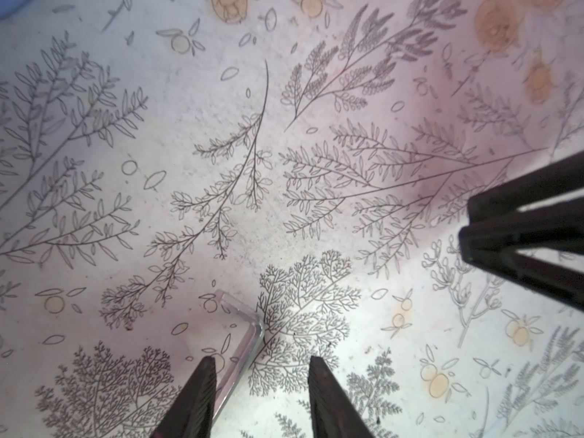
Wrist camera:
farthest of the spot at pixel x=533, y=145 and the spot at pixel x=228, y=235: the spot at pixel x=533, y=145
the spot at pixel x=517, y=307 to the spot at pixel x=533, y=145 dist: 8.6 cm
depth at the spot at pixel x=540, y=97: 15.7 cm
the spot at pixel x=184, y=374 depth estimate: 10.4 cm
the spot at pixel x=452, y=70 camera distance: 14.2 cm
